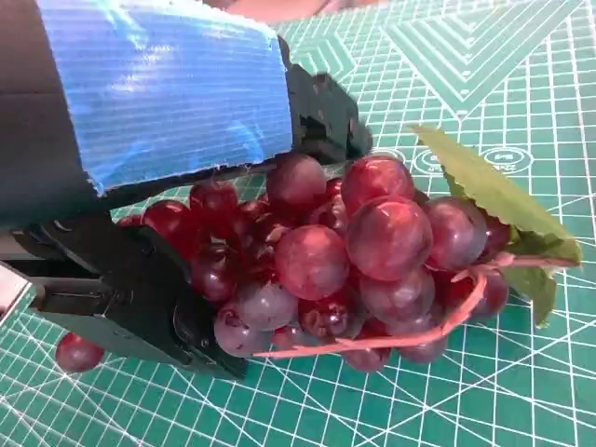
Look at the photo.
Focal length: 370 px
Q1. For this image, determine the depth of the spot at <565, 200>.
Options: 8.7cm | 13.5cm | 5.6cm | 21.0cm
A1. 13.5cm

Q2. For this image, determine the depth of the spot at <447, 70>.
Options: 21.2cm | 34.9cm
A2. 21.2cm

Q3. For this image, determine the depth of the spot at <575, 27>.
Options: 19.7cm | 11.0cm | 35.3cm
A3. 19.7cm

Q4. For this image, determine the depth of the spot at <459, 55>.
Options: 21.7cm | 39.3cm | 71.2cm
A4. 21.7cm

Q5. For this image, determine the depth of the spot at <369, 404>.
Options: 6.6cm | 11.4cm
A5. 11.4cm

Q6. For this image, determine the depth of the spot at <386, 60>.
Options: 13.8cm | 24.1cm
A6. 24.1cm

